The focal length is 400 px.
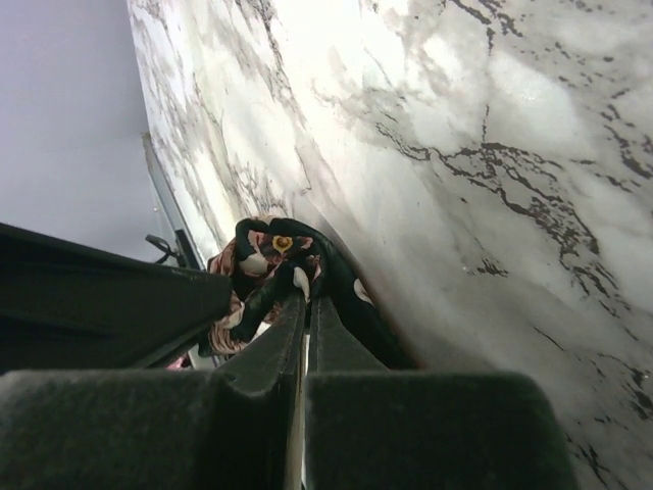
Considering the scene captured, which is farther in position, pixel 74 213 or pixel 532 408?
pixel 74 213

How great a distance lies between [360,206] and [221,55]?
129 millimetres

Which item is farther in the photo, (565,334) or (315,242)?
(315,242)

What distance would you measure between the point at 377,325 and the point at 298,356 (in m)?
0.042

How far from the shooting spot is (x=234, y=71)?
0.632 feet

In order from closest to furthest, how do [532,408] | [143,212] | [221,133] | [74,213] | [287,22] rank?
[532,408] → [287,22] → [221,133] → [74,213] → [143,212]

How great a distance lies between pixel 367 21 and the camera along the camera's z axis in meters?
0.100

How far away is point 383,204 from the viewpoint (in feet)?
0.380

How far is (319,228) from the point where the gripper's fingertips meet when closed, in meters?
0.028

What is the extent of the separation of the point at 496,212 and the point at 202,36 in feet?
0.675

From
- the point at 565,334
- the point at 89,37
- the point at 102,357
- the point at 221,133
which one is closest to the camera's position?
the point at 565,334

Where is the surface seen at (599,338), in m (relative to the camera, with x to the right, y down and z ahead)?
(0.048, 0.016, 0.070)

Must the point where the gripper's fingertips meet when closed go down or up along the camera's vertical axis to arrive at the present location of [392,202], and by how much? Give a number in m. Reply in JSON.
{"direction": "up", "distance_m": 0.032}

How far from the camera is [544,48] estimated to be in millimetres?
65

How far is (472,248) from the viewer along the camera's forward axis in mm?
91

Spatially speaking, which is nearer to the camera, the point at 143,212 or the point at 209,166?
the point at 209,166

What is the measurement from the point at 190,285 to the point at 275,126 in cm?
7.7

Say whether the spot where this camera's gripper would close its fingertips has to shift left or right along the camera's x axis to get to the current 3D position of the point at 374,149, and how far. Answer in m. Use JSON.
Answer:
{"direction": "right", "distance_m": 0.019}

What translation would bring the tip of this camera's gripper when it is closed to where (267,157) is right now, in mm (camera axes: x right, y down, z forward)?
(-22, -61, 35)

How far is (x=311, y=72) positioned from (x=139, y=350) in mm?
100

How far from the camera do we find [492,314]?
91 mm

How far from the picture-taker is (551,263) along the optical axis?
0.244 ft

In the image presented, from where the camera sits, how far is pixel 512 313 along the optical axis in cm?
8.6

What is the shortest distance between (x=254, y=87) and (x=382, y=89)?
92 millimetres

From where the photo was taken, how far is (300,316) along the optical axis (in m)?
0.116

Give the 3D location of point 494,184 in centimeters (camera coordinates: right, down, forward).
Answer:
(3.3, -1.3, 8.1)

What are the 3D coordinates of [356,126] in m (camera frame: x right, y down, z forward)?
(0.008, -0.035, 0.117)
